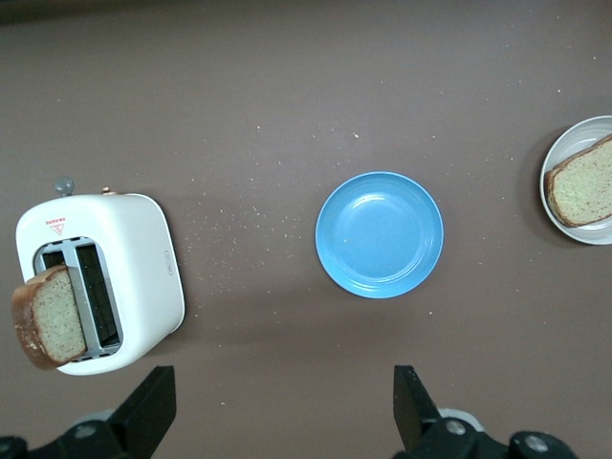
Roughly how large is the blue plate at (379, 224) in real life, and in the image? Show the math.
Real span ≈ 19.7 cm
Opposite edges: (316, 234), (443, 234)
Span in the image = 443 − 316 = 127 px
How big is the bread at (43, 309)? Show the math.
Real span ≈ 10.1 cm
Opposite edges: (35, 276), (58, 365)
Span in the image = √((58 − 35)² + (365 − 276)²) = 92 px
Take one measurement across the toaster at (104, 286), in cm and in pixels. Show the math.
Real span ≈ 21.3 cm
Opposite edges: (81, 195), (124, 366)
Span in the image = √((124 − 81)² + (366 − 195)²) = 176 px
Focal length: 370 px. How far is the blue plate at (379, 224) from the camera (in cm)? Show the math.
Distance from the camera = focal length × real span / span in the image = 370 × 19.7 / 127 = 57.4 cm
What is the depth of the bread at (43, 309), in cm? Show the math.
Distance from the camera = focal length × real span / span in the image = 370 × 10.1 / 92 = 40.6 cm
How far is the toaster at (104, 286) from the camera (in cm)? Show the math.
Distance from the camera = focal length × real span / span in the image = 370 × 21.3 / 176 = 44.8 cm
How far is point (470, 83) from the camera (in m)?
0.576
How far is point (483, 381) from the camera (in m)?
0.618
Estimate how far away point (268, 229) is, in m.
0.599
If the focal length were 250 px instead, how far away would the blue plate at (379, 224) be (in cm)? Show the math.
Distance from the camera = focal length × real span / span in the image = 250 × 19.7 / 127 = 38.8 cm
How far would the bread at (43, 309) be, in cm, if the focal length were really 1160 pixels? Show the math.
Distance from the camera = focal length × real span / span in the image = 1160 × 10.1 / 92 = 127.3 cm
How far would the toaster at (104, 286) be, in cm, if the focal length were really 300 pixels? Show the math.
Distance from the camera = focal length × real span / span in the image = 300 × 21.3 / 176 = 36.3 cm
